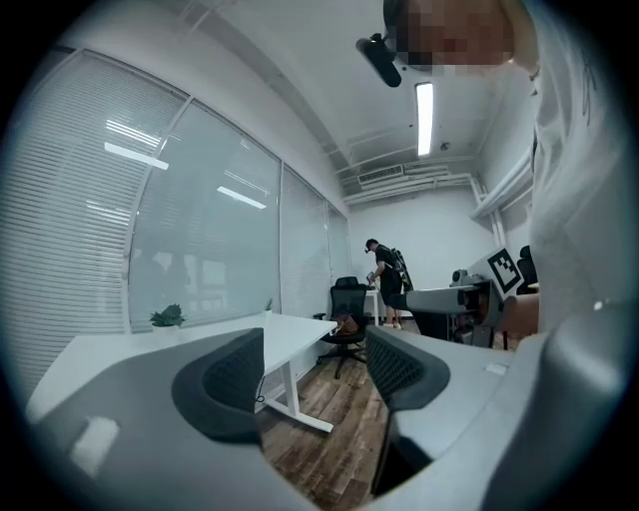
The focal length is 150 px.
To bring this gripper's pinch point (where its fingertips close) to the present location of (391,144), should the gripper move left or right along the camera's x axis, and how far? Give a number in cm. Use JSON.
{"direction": "right", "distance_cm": 134.3}

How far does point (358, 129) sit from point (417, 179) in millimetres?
1450

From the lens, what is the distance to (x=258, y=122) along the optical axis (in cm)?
115.8

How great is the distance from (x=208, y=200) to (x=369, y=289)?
8.479 ft

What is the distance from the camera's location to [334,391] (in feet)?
3.40

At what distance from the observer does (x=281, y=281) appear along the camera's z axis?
4.192 feet

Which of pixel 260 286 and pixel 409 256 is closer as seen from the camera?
pixel 260 286

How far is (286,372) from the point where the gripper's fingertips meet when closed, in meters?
0.96

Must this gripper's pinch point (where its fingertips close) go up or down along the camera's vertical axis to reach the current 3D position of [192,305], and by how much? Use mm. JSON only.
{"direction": "down", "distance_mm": 230}

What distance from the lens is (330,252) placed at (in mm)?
2288

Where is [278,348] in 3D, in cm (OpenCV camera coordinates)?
(-14.9, 34.9, 48.7)

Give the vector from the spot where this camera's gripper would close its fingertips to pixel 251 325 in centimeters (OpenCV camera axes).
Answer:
(-38.4, 34.9, 63.9)

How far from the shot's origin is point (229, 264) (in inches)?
35.01

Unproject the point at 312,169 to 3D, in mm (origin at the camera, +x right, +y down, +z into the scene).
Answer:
(-101, -1254, 2055)

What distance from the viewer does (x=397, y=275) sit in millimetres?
2189

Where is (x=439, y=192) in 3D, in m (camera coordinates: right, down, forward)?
(2.614, -1.335, 2.605)

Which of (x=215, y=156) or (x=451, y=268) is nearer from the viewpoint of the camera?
(x=215, y=156)

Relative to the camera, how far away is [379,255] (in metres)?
2.36

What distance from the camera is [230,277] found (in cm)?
88.4

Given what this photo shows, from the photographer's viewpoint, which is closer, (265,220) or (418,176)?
(265,220)

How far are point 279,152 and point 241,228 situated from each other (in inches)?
40.15

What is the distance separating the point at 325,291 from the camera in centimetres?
198.3

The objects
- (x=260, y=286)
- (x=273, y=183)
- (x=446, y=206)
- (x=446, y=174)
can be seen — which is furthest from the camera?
(x=446, y=206)

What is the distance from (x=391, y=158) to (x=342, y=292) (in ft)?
9.34

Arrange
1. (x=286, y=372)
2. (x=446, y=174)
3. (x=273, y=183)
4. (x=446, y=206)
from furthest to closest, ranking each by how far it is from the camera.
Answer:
1. (x=446, y=206)
2. (x=446, y=174)
3. (x=273, y=183)
4. (x=286, y=372)

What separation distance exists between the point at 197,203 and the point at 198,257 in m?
0.33

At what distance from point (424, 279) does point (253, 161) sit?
10.681 feet
